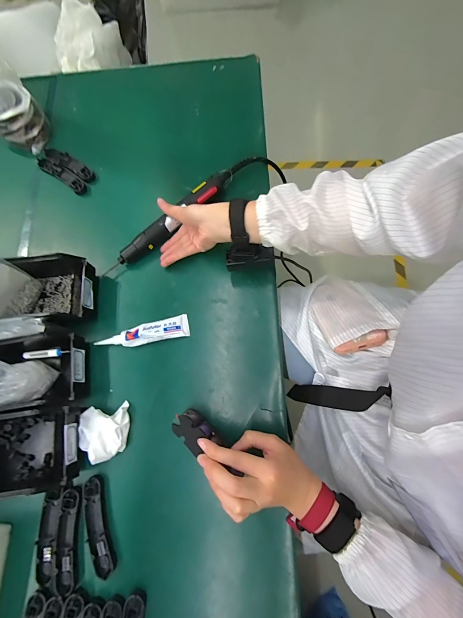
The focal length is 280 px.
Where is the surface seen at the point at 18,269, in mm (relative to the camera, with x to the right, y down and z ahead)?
(-361, -67, 475)

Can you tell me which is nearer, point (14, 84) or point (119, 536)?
point (119, 536)

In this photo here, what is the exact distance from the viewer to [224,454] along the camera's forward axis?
1.040 ft

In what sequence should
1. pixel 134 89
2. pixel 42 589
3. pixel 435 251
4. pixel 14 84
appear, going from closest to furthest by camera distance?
1. pixel 435 251
2. pixel 42 589
3. pixel 14 84
4. pixel 134 89

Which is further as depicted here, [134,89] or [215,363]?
[134,89]

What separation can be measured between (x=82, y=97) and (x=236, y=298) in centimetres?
60.7

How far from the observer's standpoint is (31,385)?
1.347 ft

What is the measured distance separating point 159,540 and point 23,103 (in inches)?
33.07

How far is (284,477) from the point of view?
330 millimetres

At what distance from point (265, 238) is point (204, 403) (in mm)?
274

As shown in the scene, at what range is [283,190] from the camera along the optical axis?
37.6cm

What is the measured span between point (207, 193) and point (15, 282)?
1.195ft

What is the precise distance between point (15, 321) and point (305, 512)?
0.478 m

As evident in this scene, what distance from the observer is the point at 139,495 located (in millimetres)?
425

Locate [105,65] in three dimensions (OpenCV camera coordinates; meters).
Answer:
(-0.336, -0.647, 0.747)

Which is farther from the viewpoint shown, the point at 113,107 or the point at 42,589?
the point at 113,107

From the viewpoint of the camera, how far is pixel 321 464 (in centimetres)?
50.2

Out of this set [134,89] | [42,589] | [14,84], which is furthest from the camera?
[134,89]

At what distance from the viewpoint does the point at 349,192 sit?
12.60 inches

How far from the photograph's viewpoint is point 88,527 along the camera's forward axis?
1.317 ft

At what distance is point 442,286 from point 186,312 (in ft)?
1.166

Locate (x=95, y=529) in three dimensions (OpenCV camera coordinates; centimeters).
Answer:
(-19.3, 31.4, 40.0)

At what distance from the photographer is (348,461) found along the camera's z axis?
0.444 m
